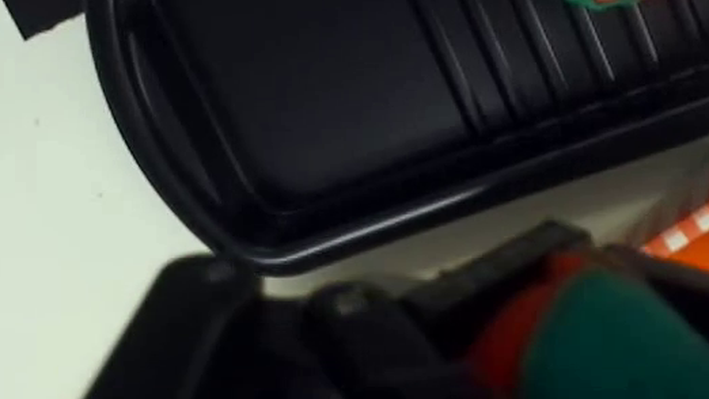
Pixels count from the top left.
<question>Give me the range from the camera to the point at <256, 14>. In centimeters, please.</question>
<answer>about 39.1cm</answer>
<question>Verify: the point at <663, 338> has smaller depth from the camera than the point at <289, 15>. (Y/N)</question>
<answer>Y</answer>
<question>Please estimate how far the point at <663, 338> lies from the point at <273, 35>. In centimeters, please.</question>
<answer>about 29.6cm</answer>
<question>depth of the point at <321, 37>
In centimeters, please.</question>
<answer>about 38.9cm</answer>
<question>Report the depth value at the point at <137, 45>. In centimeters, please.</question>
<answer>about 38.7cm</answer>
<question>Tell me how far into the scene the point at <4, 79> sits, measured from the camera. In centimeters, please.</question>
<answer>about 43.6cm</answer>
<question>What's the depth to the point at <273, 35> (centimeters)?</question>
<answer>about 39.3cm</answer>
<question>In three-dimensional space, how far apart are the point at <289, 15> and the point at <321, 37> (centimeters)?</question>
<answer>about 1.5cm</answer>
